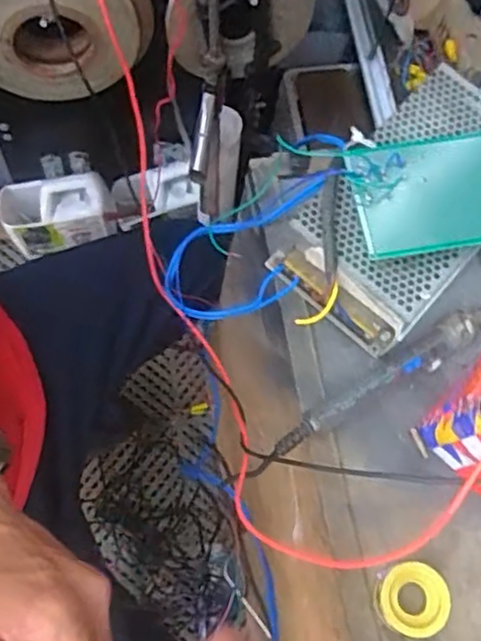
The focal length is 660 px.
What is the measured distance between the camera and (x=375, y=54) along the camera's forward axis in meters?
0.925

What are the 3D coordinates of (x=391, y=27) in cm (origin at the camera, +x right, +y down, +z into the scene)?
(19.9, -38.8, 92.0)

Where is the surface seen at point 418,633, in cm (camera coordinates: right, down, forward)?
(11.5, 20.4, 42.0)

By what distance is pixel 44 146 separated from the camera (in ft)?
2.768

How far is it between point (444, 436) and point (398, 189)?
0.558ft

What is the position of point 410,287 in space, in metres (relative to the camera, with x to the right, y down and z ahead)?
(0.115, -0.021, 0.459)

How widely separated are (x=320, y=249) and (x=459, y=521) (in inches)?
8.57

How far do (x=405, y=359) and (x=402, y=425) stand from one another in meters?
0.048

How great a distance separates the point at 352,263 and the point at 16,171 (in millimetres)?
613

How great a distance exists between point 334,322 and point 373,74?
0.564m

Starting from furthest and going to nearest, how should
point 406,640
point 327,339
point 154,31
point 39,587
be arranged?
1. point 154,31
2. point 327,339
3. point 406,640
4. point 39,587

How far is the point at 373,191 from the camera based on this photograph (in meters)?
0.457

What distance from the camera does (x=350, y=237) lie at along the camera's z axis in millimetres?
459

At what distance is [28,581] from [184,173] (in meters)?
0.721

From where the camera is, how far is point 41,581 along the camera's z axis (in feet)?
1.004

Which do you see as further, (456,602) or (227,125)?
(227,125)

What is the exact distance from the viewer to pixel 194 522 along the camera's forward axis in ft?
3.525

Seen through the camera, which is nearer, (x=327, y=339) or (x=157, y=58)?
(x=327, y=339)

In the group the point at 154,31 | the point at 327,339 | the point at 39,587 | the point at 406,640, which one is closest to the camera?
the point at 39,587

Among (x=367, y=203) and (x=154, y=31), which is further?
(x=154, y=31)

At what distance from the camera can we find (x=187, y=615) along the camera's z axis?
988 mm

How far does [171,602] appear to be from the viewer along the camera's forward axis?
1004 millimetres

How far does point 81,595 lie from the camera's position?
0.312 metres
